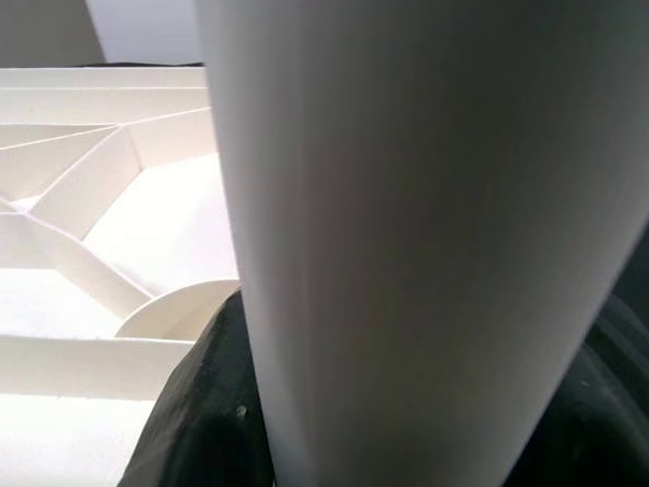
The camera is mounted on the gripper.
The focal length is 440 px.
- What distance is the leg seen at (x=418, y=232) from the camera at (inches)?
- 1.9 in
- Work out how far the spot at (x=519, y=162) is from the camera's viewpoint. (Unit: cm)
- 4.3 cm
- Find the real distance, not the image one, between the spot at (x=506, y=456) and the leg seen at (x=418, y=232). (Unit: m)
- 0.037 m
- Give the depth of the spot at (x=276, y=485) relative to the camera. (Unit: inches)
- 2.6 in
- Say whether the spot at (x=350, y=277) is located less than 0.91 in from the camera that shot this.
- No
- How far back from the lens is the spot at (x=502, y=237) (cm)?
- 4.7 cm
